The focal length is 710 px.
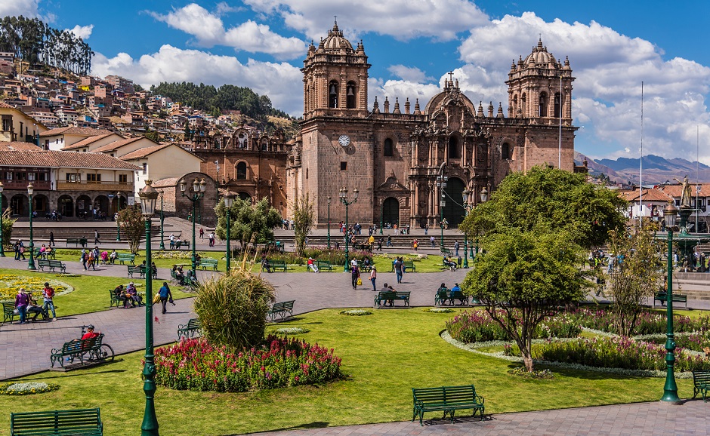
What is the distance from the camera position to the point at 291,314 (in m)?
23.0

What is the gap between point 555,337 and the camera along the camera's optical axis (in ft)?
68.6

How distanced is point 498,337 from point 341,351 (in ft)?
16.3

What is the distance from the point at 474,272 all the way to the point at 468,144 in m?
48.3

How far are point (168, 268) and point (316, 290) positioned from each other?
9515 millimetres

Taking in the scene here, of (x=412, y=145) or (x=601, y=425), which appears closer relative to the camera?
(x=601, y=425)

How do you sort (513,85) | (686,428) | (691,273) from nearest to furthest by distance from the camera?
(686,428) → (691,273) → (513,85)

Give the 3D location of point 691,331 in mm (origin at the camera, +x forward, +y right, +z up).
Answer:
(21328, 10154, -3430)

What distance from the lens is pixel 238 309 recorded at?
1538 cm

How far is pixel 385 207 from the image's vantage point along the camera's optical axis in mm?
62250

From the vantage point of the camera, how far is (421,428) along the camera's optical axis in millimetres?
12430

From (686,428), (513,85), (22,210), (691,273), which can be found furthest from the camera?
(513,85)

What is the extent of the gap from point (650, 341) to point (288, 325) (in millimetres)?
10738

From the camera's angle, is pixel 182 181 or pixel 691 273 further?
pixel 182 181

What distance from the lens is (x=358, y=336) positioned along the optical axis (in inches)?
803

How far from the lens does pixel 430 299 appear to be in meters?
27.8

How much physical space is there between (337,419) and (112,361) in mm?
6698

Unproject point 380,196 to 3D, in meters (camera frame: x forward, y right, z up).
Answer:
(61.78, 2.21, 1.88)

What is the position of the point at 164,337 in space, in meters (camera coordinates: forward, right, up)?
(19.50, -5.26, -3.30)

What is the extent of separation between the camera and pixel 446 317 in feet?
78.7

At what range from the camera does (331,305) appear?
25.6 metres

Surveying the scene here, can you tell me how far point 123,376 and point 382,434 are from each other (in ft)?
21.5
